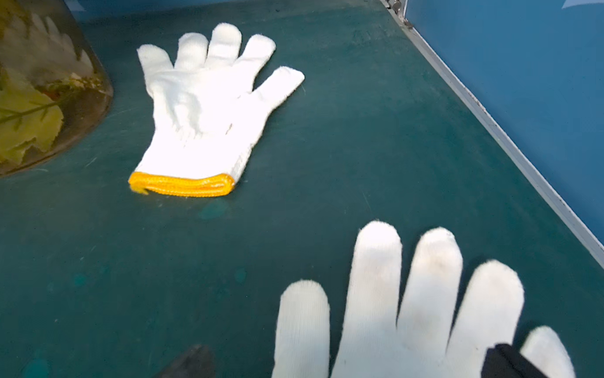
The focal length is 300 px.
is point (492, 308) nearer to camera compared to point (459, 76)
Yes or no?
yes

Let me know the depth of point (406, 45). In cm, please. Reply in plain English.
The depth of point (406, 45) is 37 cm.

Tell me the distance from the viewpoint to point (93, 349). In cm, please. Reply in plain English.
The depth of point (93, 349) is 18 cm.

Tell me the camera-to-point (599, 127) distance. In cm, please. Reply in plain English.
In this image, the depth of point (599, 127) is roughly 22 cm.

